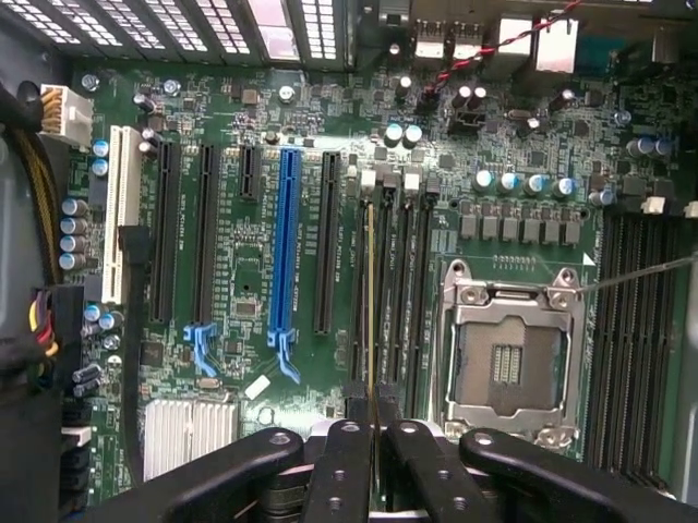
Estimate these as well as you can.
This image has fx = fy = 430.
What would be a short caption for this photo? Robot gripper over a computer motherboard
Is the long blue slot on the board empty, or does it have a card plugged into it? The long blue slot is empty.
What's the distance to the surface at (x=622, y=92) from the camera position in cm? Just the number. 21.7
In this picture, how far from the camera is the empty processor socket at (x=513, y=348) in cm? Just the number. 21.8
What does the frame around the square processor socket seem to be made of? Silver-coloured metal
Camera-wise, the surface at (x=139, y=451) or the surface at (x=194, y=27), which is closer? surface at (x=194, y=27)
